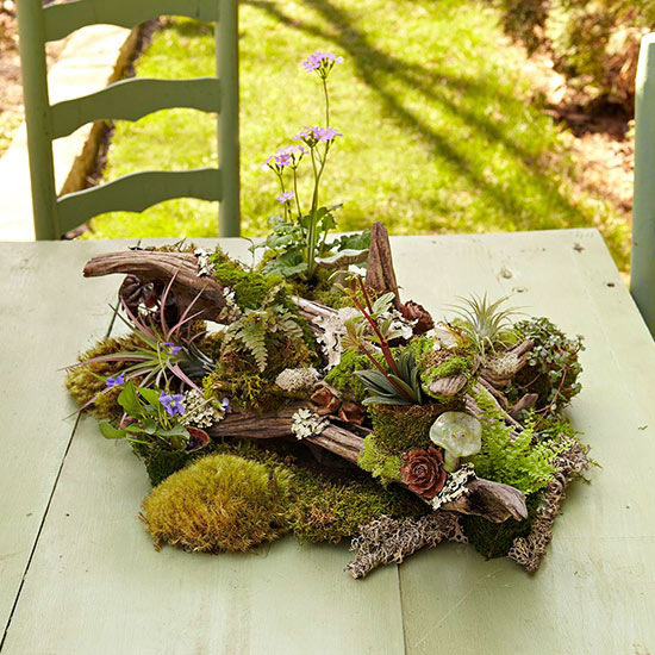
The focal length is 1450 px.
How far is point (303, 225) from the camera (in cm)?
218.9
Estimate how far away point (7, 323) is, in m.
2.24
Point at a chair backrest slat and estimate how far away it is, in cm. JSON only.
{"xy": [135, 101], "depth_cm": 260.0}
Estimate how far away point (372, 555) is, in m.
1.76
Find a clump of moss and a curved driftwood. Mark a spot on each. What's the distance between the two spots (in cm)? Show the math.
Clump of moss: at (328, 494), depth ≈ 183.8 cm
Curved driftwood: at (350, 450), depth ≈ 184.9 cm
Difference in the image plane ≈ 6.2 cm
Depth difference = 184.9 − 183.8 = 1.1 cm
Total distance = √(difference in the image plane² + depth difference²) = √(6.2² + 1.1²) = 6.3 cm
